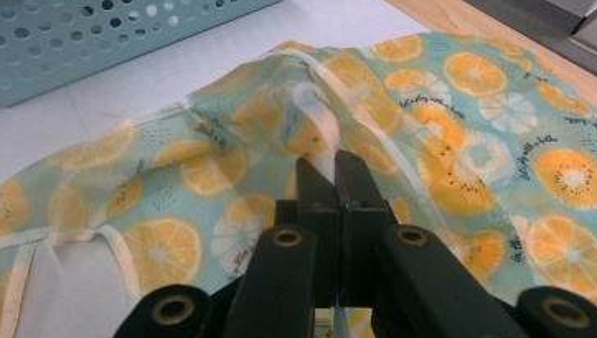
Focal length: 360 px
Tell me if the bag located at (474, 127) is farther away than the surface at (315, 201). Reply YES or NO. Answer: YES
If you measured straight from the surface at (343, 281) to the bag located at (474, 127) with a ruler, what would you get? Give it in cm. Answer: 22.4
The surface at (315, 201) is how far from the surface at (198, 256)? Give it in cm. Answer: 14.7
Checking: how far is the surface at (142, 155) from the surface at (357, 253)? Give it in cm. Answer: 18.8
